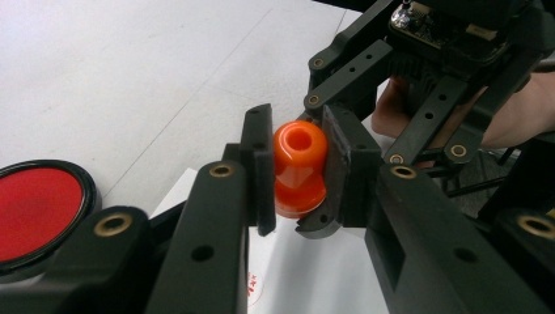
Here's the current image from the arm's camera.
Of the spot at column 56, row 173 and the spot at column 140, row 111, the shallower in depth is the spot at column 56, row 173.
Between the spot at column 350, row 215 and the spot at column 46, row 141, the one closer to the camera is the spot at column 350, row 215.
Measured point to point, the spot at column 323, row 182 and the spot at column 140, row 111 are 7 in apart.
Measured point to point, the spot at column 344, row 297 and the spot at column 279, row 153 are 4 in apart.
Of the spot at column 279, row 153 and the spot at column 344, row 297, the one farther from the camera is the spot at column 344, row 297.
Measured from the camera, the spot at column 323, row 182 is 4 in away.
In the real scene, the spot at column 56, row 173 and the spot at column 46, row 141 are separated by 2 in, point to point.
